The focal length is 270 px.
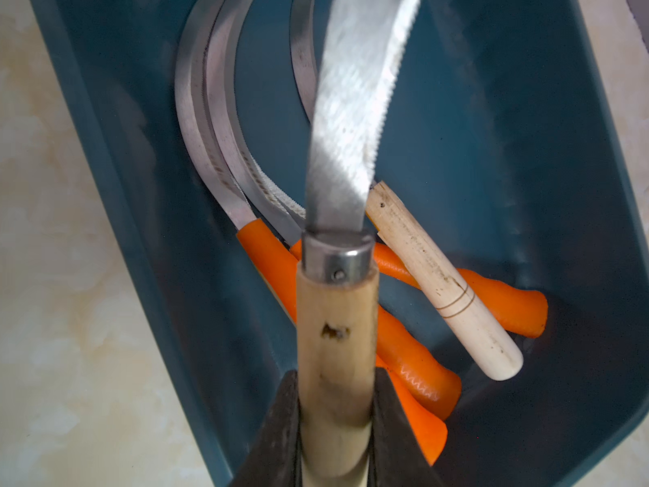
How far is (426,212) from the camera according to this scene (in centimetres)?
18.9

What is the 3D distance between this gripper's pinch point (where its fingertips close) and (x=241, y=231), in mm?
91

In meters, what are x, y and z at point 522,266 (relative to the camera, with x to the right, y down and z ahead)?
(0.154, 0.017, 0.208)

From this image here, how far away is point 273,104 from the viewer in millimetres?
166

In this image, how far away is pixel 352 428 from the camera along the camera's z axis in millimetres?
68

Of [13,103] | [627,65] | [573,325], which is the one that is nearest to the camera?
[13,103]

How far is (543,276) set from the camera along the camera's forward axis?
0.210 metres

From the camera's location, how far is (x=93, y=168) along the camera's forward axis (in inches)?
3.55

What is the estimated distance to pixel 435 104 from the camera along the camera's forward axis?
19.2 centimetres

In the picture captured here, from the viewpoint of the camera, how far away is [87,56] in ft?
0.308

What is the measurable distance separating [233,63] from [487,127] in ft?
0.601

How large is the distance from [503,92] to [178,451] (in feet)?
1.015

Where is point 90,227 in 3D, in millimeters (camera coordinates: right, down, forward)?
(-127, -8, 151)

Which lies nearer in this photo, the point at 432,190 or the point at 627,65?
the point at 432,190

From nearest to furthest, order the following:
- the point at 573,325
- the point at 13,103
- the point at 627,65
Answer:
1. the point at 13,103
2. the point at 573,325
3. the point at 627,65

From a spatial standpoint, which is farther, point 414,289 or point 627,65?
point 627,65

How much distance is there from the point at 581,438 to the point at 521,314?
6.6 cm

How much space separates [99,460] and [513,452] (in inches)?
9.09

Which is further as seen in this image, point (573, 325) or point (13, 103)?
point (573, 325)

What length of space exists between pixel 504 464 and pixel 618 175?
172 mm

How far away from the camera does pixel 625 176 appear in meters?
0.158

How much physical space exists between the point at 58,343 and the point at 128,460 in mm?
71

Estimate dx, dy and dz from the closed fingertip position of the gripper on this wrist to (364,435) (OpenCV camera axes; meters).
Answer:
(0.008, -0.002, -0.028)

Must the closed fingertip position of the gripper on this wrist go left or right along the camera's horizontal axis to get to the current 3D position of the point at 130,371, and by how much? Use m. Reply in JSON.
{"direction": "left", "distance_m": 0.109}

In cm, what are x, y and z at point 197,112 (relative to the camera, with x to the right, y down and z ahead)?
(-6.9, -6.7, 14.8)

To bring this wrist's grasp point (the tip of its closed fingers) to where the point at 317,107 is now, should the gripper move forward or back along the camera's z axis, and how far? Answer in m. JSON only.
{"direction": "back", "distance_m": 0.047}

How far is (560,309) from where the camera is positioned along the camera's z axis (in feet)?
0.675
